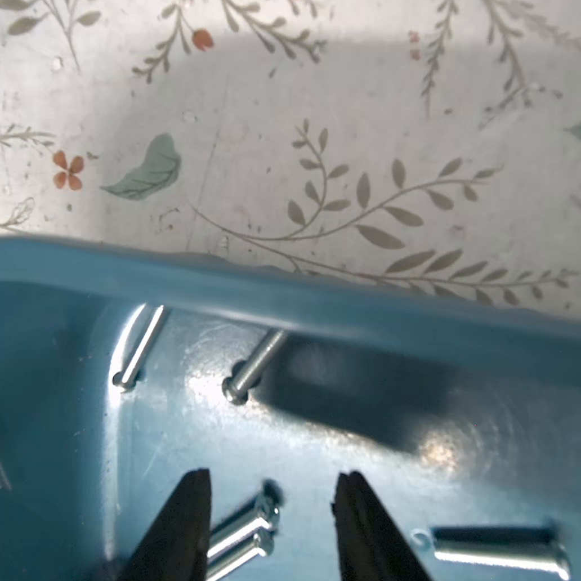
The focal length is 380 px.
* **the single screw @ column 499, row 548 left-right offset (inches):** right: 2.5
